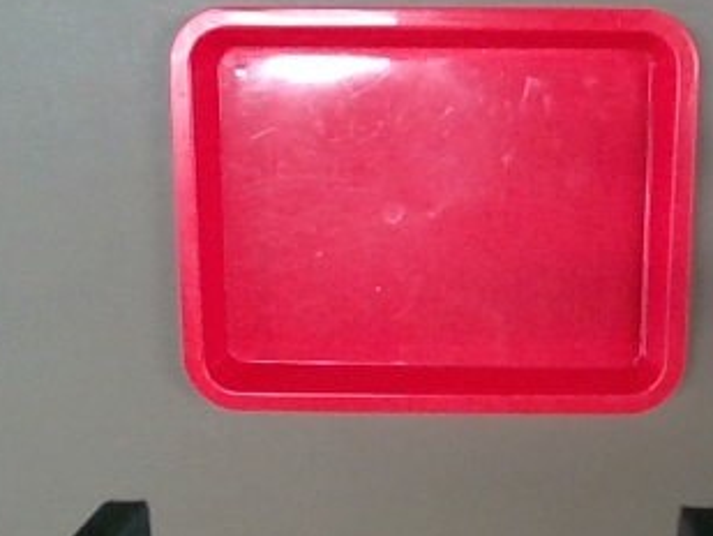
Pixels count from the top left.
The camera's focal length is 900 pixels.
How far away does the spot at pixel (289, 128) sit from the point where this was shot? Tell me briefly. Approximately 605 mm.
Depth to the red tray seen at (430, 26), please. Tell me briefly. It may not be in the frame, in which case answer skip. It's roughly 553 mm from the lens.
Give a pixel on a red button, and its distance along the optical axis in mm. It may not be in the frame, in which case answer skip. skip
